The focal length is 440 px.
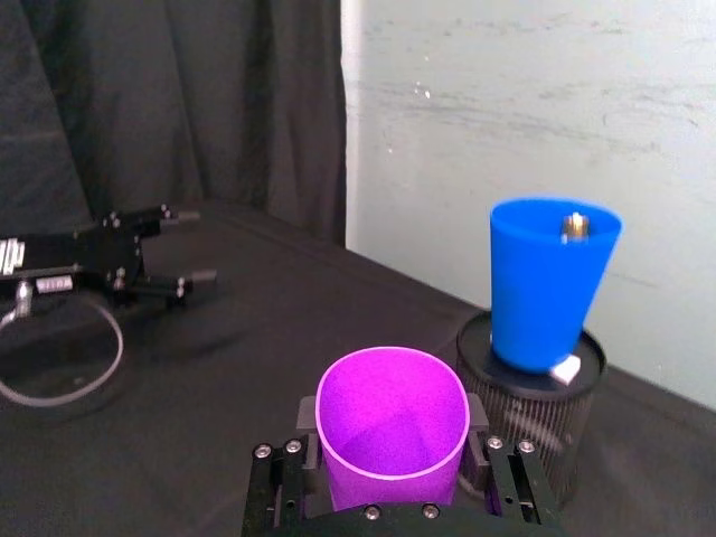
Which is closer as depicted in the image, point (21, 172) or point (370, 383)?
point (370, 383)

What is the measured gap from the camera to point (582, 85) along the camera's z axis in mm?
609

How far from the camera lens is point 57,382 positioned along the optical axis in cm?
37.6

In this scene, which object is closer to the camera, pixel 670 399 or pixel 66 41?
pixel 670 399

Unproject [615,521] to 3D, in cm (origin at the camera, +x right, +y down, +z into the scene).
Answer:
(15.7, 15.4, 26.5)

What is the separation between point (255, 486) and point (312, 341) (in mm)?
308

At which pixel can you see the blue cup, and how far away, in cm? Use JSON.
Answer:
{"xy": [553, 283], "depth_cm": 20.7}

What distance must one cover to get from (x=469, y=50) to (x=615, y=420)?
0.601 metres

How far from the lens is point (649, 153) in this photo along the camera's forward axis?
0.577 metres

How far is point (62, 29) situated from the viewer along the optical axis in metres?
0.625

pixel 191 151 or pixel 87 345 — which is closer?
pixel 87 345

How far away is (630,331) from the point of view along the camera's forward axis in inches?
26.31

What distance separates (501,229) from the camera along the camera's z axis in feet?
0.701

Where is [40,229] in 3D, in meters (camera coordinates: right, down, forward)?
(-0.504, -0.063, 0.695)

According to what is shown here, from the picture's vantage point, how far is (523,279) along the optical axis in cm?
21.4

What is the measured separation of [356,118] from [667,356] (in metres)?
0.707

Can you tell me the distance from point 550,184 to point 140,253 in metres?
0.593

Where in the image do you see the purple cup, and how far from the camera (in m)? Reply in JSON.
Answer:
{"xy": [392, 427], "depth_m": 0.173}

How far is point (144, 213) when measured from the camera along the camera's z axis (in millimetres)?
383
